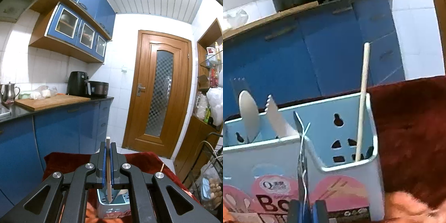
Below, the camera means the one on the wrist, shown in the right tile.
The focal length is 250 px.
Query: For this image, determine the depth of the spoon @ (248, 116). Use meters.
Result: 0.237 meters
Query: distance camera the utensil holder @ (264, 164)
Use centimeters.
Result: 20.5 centimeters
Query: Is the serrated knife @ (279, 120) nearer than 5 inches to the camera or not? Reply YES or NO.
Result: NO
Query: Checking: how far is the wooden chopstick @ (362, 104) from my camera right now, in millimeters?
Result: 227 millimeters
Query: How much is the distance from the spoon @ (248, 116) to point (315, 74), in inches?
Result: 32.2 inches
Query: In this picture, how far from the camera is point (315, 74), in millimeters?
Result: 1038 millimeters
